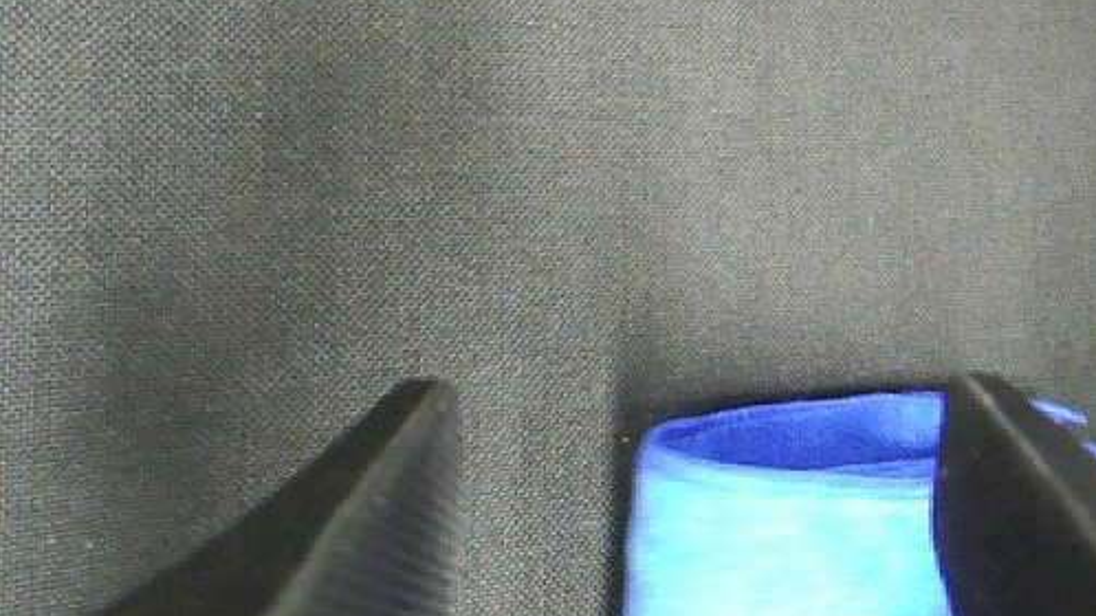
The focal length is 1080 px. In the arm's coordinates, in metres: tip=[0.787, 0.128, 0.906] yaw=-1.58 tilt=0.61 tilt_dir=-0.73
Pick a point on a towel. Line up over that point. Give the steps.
Towel: pixel (804, 590)
Spot straight below the gripper: (389, 338)
Offset right in the image ≈ 0.093 m
Offset up in the image ≈ -0.059 m
Image right, in the arm's axes = (cos(yaw), sin(yaw)) = (cos(-1.58), sin(-1.58)) = (-0.009, -1.000)
Image up, in the arm's axes = (-sin(yaw), cos(yaw)) = (1.000, -0.009)
Move = offset right × image right + offset up × image up = 0.093 × (-0.009, -1.000) + (-0.059) × (1.000, -0.009) = (-0.060, -0.092) m
Goal = tip + move = (0.787, 0.128) + (-0.060, -0.092) = (0.727, 0.036) m
Length of the move = √((-0.060)² + (-0.092)²) = 0.110 m
Lined up already (within 0.02 m)? 0.110 ≥ 0.02, so no
